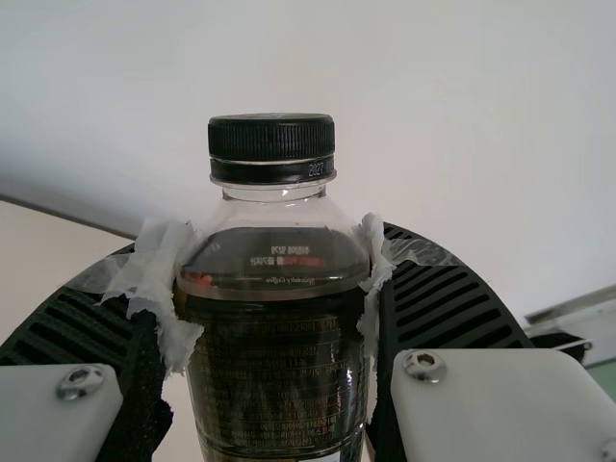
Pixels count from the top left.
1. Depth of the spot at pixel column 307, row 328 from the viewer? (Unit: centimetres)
Approx. 9.2cm
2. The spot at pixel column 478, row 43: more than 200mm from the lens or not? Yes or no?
Yes
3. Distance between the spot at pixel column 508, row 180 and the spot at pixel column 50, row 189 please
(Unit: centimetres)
Approx. 67.4cm
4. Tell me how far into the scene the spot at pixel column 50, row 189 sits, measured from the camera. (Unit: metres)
Approx. 0.456m
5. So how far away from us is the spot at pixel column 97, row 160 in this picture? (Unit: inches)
Approx. 17.3in
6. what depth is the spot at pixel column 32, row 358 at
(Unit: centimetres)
Approx. 7.6cm
